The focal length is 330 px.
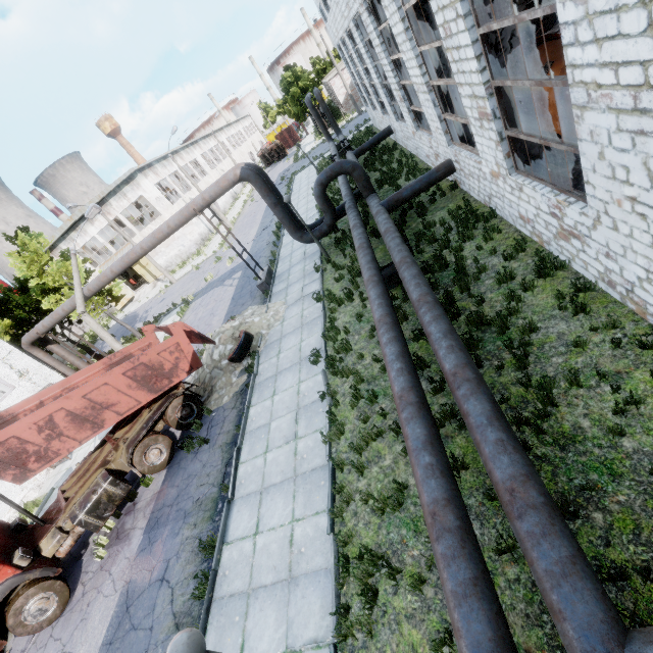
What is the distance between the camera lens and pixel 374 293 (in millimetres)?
8766

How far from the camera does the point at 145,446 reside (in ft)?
34.7

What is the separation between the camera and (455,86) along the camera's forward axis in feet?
36.6

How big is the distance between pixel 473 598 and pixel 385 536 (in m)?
2.36

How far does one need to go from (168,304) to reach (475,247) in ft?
85.4

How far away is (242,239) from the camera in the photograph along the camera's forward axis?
97.8ft

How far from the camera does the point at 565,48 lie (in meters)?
4.31

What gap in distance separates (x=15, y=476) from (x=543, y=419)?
12118mm

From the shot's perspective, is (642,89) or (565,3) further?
(565,3)

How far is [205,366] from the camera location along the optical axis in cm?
1372

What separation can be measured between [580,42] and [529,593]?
7029 mm

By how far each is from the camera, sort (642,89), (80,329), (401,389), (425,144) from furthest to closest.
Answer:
(80,329) > (425,144) > (401,389) > (642,89)

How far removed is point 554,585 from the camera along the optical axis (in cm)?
329

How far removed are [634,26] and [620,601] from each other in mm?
6287

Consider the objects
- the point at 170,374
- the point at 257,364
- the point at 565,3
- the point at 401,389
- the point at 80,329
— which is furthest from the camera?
the point at 80,329

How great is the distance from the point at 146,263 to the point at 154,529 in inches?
1456

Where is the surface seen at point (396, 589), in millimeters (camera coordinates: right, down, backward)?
(1093, 4108, -5105)

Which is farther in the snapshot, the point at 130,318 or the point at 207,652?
the point at 130,318

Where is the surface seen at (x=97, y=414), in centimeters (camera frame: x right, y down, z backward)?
(-669, 258, -954)

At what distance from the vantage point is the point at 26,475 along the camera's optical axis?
27.7ft

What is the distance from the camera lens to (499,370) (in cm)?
664

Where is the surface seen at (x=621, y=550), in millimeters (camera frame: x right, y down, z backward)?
(3675, 2787, -4062)

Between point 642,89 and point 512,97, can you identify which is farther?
point 512,97
